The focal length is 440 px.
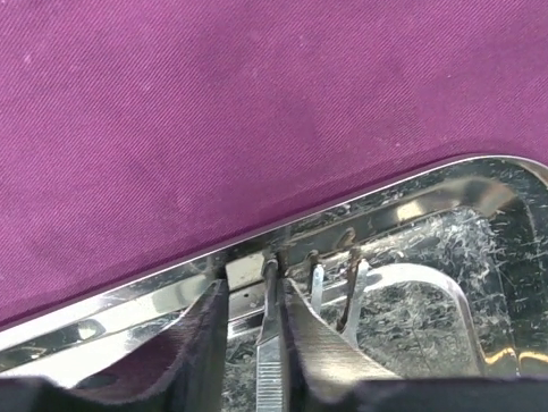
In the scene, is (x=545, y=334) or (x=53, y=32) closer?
(x=53, y=32)

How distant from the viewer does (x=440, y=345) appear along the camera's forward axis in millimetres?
163

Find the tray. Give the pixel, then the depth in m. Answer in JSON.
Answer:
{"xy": [544, 179], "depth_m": 0.134}

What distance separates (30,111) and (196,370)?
8.5 cm

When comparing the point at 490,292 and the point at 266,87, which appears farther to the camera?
the point at 490,292

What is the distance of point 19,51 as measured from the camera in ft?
0.381

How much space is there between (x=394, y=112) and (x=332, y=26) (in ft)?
0.098

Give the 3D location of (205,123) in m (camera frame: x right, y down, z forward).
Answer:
(-0.019, -0.023, 0.126)

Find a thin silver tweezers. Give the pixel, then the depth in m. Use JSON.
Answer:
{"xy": [271, 389], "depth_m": 0.170}

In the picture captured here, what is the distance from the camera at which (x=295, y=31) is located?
11.7 cm

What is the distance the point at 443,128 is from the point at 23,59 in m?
0.118

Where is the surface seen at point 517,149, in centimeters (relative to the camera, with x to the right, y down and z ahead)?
(7.4, -1.7, 13.3)

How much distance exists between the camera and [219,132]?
0.417 feet

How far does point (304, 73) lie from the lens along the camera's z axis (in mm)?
121

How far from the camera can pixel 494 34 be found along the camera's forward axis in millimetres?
119

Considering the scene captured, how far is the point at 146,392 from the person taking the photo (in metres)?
0.063

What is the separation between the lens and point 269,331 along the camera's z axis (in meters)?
0.158
